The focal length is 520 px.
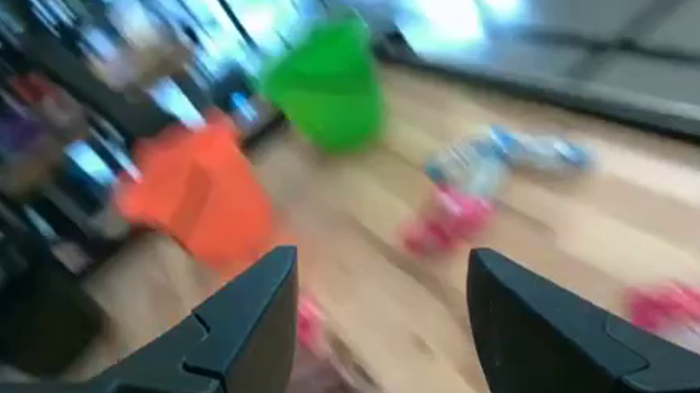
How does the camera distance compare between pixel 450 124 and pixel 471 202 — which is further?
pixel 450 124

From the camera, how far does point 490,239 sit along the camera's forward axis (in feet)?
1.535

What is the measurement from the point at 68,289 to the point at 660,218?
2.086 feet

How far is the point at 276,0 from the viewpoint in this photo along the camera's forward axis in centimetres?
400.4

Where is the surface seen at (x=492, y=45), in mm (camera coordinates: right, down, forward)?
(683, -726, 2512)

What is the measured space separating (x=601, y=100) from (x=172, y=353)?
53.6 cm

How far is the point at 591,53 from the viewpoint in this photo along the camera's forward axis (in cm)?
206.8

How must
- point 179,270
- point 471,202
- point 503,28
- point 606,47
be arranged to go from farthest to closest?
point 503,28 > point 606,47 > point 179,270 > point 471,202

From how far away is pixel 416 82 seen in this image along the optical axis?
29.38 inches

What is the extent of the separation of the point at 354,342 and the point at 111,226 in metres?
0.536

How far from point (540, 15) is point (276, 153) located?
2.137m

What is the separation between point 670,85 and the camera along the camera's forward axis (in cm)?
172.3

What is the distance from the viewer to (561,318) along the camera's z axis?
74 millimetres

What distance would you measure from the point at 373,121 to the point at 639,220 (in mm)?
355

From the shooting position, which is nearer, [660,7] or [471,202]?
[471,202]

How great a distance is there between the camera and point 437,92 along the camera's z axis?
699 mm

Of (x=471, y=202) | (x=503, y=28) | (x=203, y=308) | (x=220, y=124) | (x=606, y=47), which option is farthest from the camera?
(x=503, y=28)

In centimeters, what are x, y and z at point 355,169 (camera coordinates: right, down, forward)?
(0.7, -3.4, 66.1)

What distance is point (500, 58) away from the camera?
2.399 meters

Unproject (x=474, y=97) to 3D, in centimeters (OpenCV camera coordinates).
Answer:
(15.4, -12.3, 64.7)

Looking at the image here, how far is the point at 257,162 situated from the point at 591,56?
5.692 feet

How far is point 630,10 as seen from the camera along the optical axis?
2.158 metres

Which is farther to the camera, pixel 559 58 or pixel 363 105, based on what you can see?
pixel 559 58
